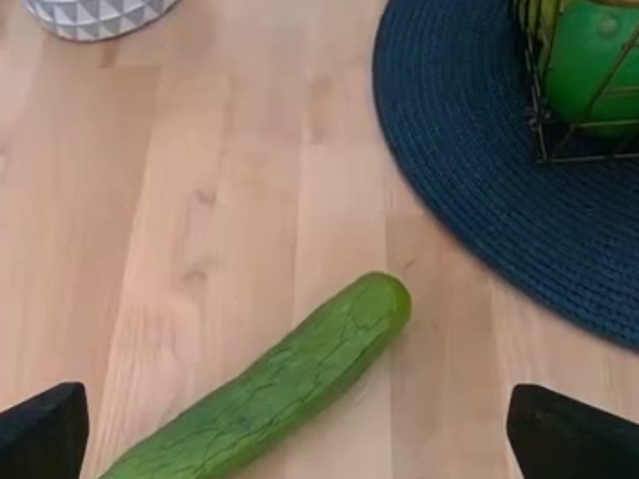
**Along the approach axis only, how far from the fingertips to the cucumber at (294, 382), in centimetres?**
12.3

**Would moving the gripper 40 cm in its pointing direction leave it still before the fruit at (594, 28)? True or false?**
false

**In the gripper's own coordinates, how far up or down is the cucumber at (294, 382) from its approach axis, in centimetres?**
down 5.4

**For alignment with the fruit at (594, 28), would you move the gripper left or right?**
right

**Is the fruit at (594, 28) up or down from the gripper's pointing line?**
up

